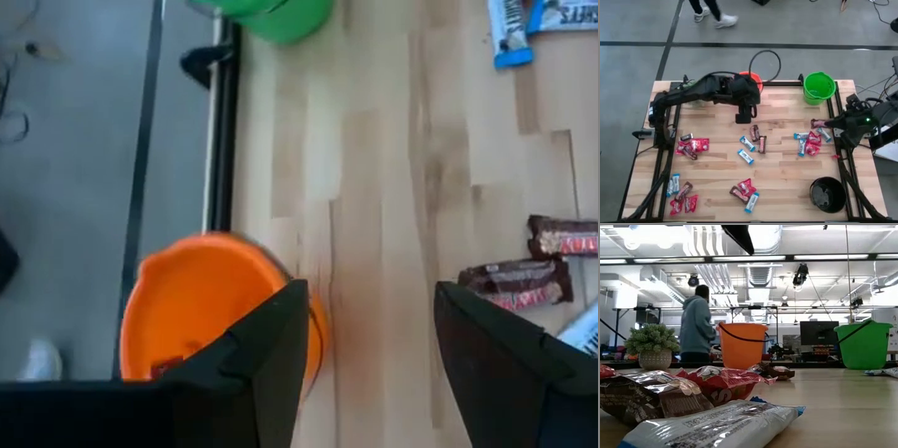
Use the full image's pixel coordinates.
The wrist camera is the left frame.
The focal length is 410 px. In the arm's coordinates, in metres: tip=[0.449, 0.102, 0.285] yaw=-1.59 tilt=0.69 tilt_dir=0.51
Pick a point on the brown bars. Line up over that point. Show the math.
Brown bars: at (594, 239)
Spot straight below the gripper: (470, 316)
Gap right in the picture ≈ 0.103 m
Gap up in the picture ≈ 0.059 m
Picture right, in the arm's axes = (cos(yaw), sin(yaw)) = (cos(-1.59), sin(-1.59)) = (-0.019, -1.000)
Picture up, in the arm's axes = (-sin(yaw), cos(yaw)) = (1.000, -0.019)
Move = gap right · picture right + gap up · picture up = 0.103 · (-0.019, -1.000) + 0.059 · (1.000, -0.019) = (0.057, -0.104) m
Goal = tip + move = (0.449, 0.102) + (0.057, -0.104) = (0.506, -0.002) m
Distance to move = √(0.057² + (-0.104)²) = 0.119 m
Lined up already (within 0.02 m)? 0.119 ≥ 0.02, so no
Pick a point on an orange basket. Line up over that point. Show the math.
Orange basket: at (203, 310)
Spot straight below the gripper: (470, 316)
Gap right in the picture ≈ -0.247 m
Gap up in the picture ≈ 0.007 m
Picture right, in the arm's axes = (cos(yaw), sin(yaw)) = (cos(-1.59), sin(-1.59)) = (-0.019, -1.000)
Picture up, in the arm's axes = (-sin(yaw), cos(yaw)) = (1.000, -0.019)
Move = gap right · picture right + gap up · picture up = -0.247 · (-0.019, -1.000) + 0.007 · (1.000, -0.019) = (0.012, 0.247) m
Goal = tip + move = (0.449, 0.102) + (0.012, 0.247) = (0.461, 0.349) m
Distance to move = √(0.012² + 0.247²) = 0.247 m
Lined up already (within 0.02 m)? 0.247 ≥ 0.02, so no
